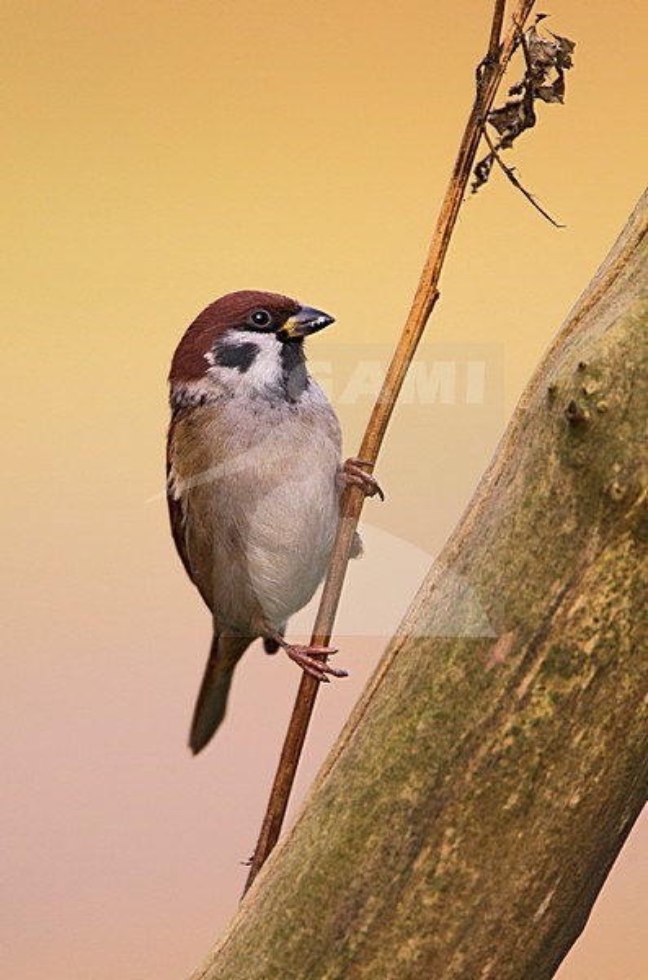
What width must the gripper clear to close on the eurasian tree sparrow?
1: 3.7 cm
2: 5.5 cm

2

